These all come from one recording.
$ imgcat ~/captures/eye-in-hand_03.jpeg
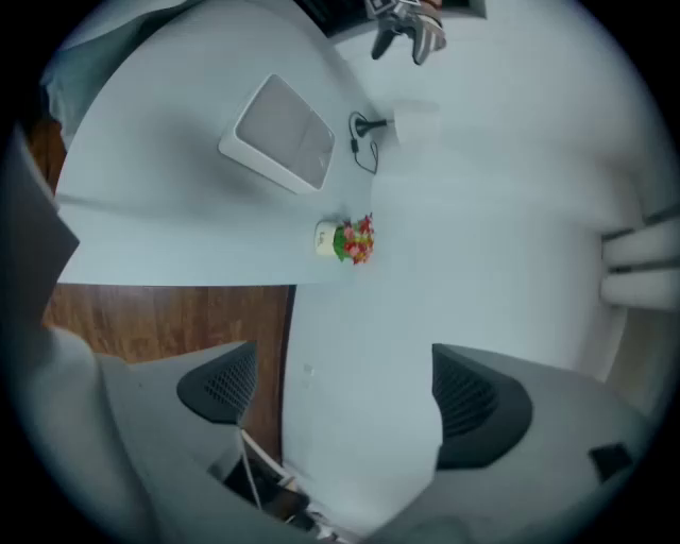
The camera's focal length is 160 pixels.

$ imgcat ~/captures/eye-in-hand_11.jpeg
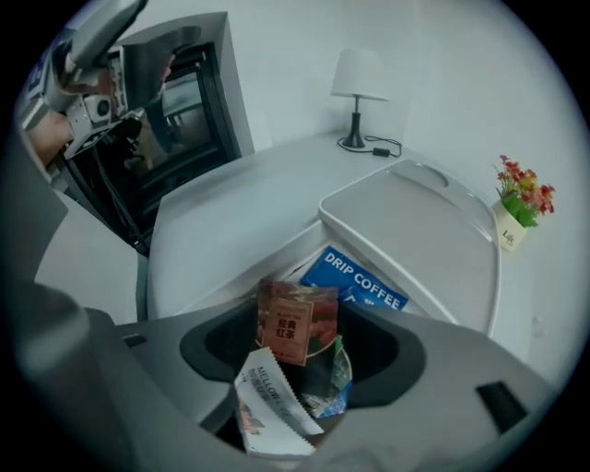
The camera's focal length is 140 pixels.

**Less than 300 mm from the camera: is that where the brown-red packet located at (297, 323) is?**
yes

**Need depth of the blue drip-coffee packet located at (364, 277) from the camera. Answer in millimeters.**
126

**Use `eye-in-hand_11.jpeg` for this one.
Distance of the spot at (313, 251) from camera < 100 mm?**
no

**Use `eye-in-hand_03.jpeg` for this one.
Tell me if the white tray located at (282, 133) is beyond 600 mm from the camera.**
no

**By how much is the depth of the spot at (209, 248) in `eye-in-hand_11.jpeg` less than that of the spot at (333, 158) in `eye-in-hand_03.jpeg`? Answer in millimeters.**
308

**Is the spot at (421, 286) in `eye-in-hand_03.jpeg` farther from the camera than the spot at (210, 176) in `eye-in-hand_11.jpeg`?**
yes

